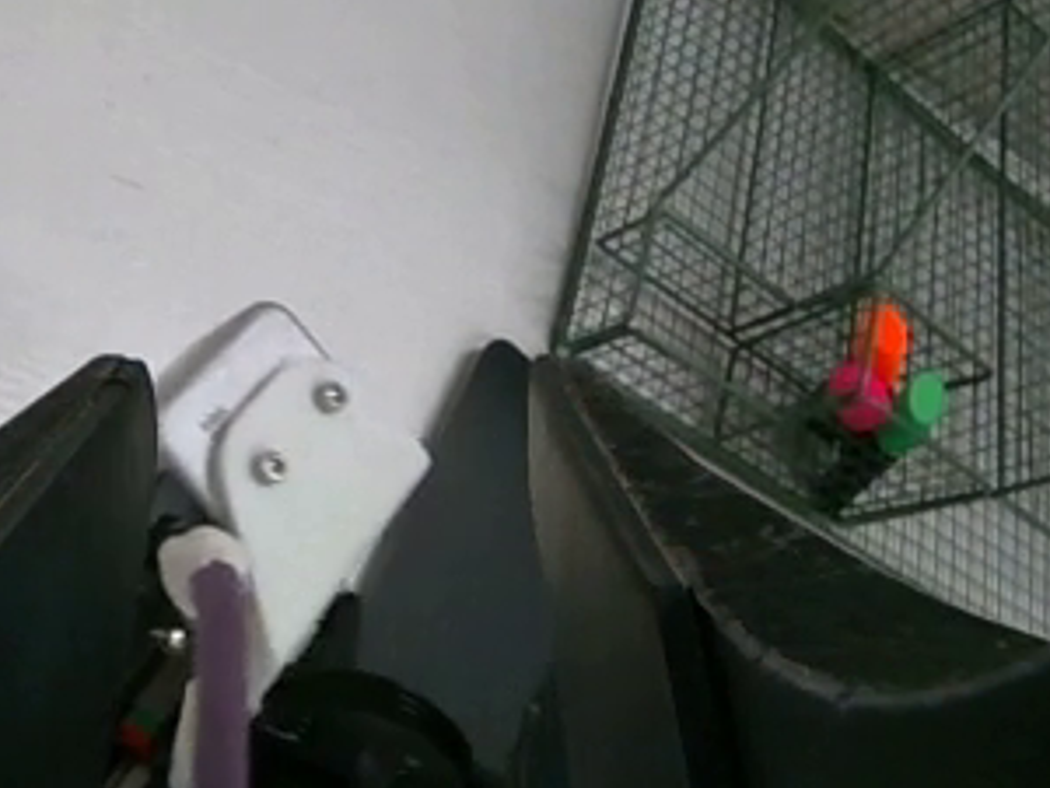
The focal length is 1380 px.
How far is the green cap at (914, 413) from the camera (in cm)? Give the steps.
Actual size ~ 3.9 cm
Edge pixels: (888, 454), (940, 375)
Apparent size = sqrt((940 - 888)**2 + (454 - 375)**2) = 95 px
Depth = focal length * actual size / apparent size = 1380 * 3.9 / 95 = 56.7 cm
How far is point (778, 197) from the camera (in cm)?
69.0
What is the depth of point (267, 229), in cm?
51.2
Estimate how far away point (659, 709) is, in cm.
7.8
